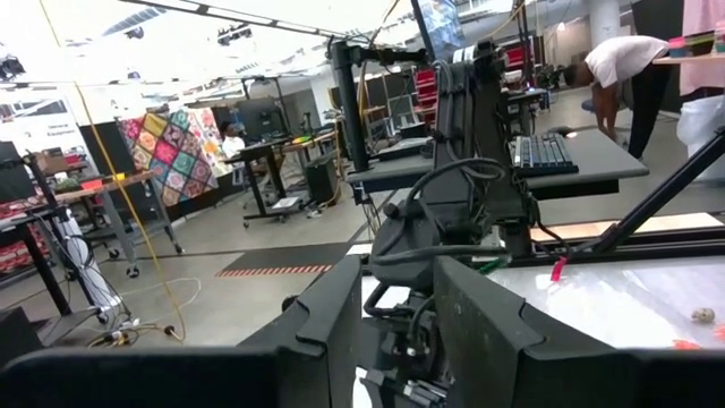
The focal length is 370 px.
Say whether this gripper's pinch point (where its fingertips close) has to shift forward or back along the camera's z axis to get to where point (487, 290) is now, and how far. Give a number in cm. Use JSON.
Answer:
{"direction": "back", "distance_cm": 2.9}

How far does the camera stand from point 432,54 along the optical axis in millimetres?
957

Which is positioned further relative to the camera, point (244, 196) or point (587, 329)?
point (244, 196)

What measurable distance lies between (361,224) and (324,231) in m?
0.399

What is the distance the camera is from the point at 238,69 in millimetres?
5258

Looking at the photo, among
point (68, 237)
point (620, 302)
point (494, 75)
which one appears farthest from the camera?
point (68, 237)

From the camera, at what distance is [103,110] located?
4671mm

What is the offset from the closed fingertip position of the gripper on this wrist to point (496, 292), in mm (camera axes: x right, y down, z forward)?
(18, -1, -30)

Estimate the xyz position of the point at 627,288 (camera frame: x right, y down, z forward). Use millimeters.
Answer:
(395, 122, 549)

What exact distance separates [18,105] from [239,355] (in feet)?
18.502

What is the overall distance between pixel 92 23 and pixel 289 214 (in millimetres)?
3146

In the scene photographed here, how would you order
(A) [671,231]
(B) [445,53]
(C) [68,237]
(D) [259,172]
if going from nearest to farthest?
(A) [671,231] < (B) [445,53] < (C) [68,237] < (D) [259,172]

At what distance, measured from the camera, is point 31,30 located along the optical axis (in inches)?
156.61

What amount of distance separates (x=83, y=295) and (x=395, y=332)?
3879mm

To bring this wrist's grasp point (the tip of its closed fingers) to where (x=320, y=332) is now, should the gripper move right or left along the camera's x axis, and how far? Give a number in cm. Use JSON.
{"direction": "left", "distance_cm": 1.8}

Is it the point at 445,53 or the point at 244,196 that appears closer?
the point at 445,53

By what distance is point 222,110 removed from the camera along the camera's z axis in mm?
5567

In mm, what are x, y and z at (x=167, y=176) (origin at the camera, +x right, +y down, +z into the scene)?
(-2933, -460, 5385)

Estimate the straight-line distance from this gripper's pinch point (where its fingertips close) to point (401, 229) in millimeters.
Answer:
210

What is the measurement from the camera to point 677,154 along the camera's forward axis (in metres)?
3.143

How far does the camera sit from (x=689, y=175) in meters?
0.558

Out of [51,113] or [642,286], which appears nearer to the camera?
[642,286]

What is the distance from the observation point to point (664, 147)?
3.378 meters

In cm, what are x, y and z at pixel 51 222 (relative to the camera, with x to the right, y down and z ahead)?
(-232.7, 11.3, 268.6)

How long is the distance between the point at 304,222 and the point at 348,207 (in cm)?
55.1

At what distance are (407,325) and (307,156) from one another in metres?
5.025

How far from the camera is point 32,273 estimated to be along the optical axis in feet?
13.372
